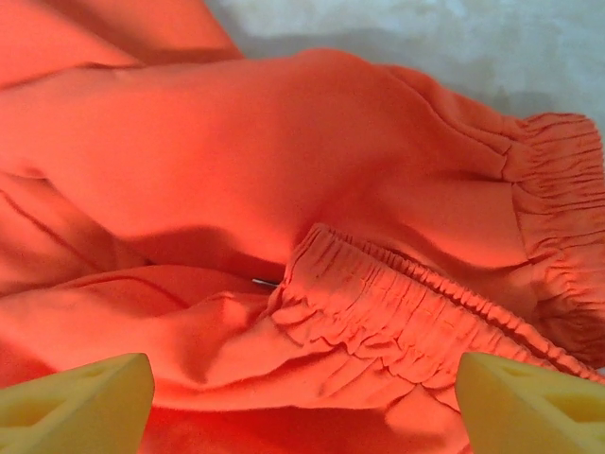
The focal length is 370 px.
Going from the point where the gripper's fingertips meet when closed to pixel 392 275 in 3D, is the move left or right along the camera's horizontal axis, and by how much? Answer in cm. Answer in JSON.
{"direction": "right", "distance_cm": 3.6}

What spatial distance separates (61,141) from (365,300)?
0.15 meters

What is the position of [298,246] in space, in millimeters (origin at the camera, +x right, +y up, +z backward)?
(-2, -6, -156)

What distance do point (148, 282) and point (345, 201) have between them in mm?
96

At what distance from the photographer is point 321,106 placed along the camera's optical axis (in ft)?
0.55

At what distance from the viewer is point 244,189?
167 millimetres

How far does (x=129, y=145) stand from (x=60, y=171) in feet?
0.13

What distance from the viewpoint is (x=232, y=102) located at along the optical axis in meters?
0.16

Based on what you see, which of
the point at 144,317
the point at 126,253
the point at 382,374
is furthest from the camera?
the point at 126,253

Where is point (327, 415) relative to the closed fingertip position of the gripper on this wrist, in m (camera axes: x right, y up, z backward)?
(0.012, -0.055, -0.088)

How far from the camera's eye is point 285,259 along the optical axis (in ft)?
0.57

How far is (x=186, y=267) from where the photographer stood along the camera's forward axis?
178 mm

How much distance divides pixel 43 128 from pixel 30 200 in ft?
0.28

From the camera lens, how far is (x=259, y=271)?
182 millimetres

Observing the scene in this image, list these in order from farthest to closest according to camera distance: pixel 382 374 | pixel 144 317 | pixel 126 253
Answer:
pixel 126 253, pixel 382 374, pixel 144 317

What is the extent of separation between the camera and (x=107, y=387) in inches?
2.88

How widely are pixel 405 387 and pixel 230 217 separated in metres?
0.11

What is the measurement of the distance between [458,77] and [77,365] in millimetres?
231

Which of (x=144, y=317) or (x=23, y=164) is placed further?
(x=23, y=164)

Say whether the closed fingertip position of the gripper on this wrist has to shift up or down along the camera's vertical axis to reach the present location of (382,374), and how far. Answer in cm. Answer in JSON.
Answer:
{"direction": "down", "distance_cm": 2.7}

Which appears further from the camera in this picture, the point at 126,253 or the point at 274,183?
the point at 126,253

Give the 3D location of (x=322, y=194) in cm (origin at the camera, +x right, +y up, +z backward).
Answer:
(0.9, 1.7, -17.1)

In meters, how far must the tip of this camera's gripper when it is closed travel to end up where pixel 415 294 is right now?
0.08

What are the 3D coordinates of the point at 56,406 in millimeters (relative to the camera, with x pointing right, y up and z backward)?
(-46, -33, -69)

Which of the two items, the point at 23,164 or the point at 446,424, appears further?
the point at 23,164

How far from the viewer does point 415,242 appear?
17.3cm

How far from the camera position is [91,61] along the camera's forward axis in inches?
6.99
